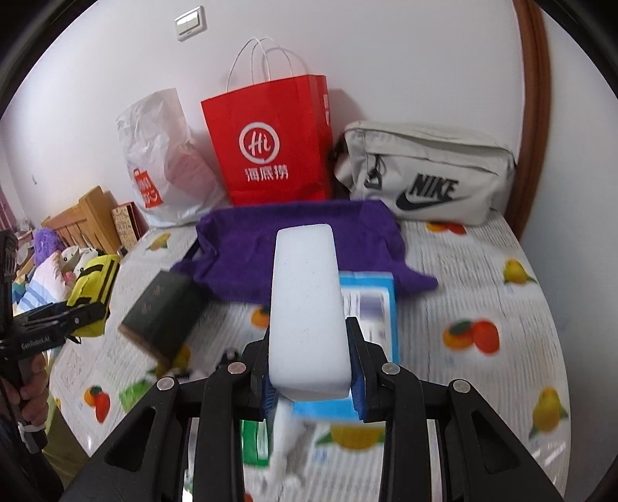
| depth of the white sponge at (305, 305) (m) | 0.10 |
| the point at (256, 328) depth (m) | 0.29 |
| the point at (511, 284) distance from lens (m) | 0.28 |
| the point at (393, 190) depth value (m) | 0.39 |
| depth gap the point at (264, 200) vs the point at (364, 199) (m) | 0.08 |
| estimated depth of the point at (369, 80) (m) | 0.38 |
